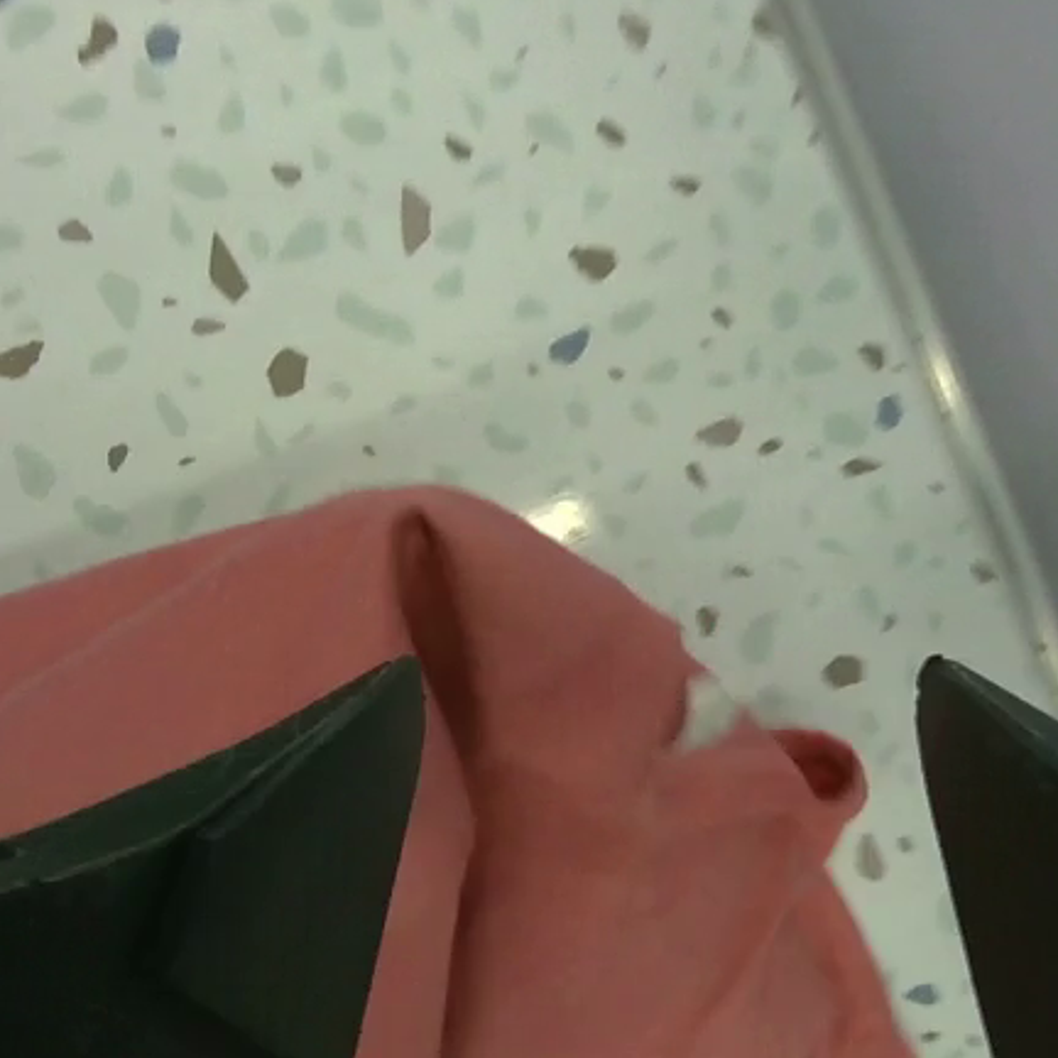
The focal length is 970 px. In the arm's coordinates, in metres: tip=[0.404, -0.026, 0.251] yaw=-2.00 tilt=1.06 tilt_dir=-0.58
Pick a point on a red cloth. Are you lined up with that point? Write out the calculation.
Red cloth: at (625, 956)
Spot straight below the gripper: (536, 708)
Offset right in the picture ≈ 0.036 m
Offset up in the picture ≈ -0.089 m
Picture right, in the arm's axes = (cos(yaw), sin(yaw)) = (cos(-2.00), sin(-2.00)) = (-0.416, -0.909)
Picture up, in the arm's axes = (-sin(yaw), cos(yaw)) = (0.909, -0.416)
Move = offset right * picture right + offset up * picture up = 0.036 * (-0.416, -0.909) + (-0.089) * (0.909, -0.416) = (-0.096, 0.004) m
New position = tip + move = (0.404, -0.026) + (-0.096, 0.004) = (0.308, -0.022) m
Length of the move = sqrt((-0.096)^2 + 0.004^2) = 0.096 m
Lined up (within 0.02 m)? 0.096 >= 0.02, so no
